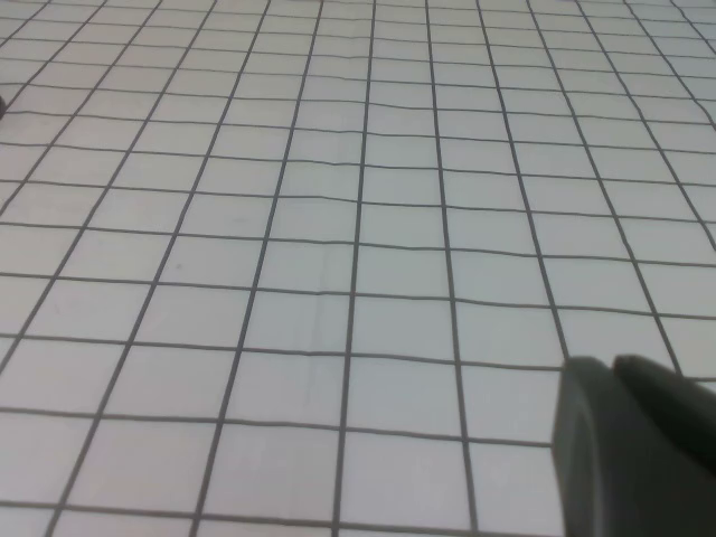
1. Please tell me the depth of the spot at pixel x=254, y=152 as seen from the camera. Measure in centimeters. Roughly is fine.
~41 cm
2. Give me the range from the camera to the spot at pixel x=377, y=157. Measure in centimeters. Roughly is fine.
~41 cm
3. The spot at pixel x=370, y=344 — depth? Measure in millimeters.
~296 mm
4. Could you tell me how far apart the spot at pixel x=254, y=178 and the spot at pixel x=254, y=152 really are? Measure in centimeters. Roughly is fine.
~3 cm
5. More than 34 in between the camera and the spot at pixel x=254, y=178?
no
